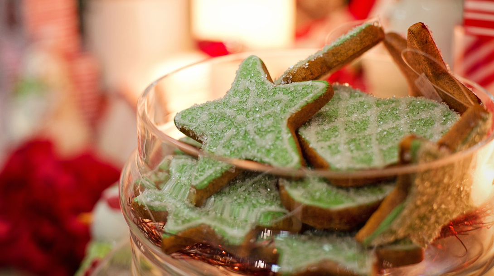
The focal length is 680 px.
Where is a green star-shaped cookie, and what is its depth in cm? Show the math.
Location: (250, 123)
Endpoints: (192, 180), (323, 81)
Span in pixels = sqrt((323 - 192)^2 + (180 - 81)^2) = 164 px
Real span: about 7.2 cm
Depth = focal length * real span / span in pixels = 680 * 7.2 / 164 = 29.9 cm
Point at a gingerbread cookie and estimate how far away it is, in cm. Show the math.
Location: (217, 210)
Endpoints: (135, 203), (286, 210)
Span in pixels = sqrt((286 - 135)^2 + (210 - 203)^2) = 151 px
Real span: about 6.3 cm
Depth = focal length * real span / span in pixels = 680 * 6.3 / 151 = 28.4 cm
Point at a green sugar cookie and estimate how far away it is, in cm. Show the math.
Location: (369, 128)
Endpoints: (301, 142), (456, 113)
Span in pixels = sqrt((456 - 301)^2 + (142 - 113)^2) = 158 px
Real span: about 7.0 cm
Depth = focal length * real span / span in pixels = 680 * 7.0 / 158 = 30.1 cm
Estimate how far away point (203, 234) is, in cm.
28.1
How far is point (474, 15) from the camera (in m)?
0.451
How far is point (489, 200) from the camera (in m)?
0.301
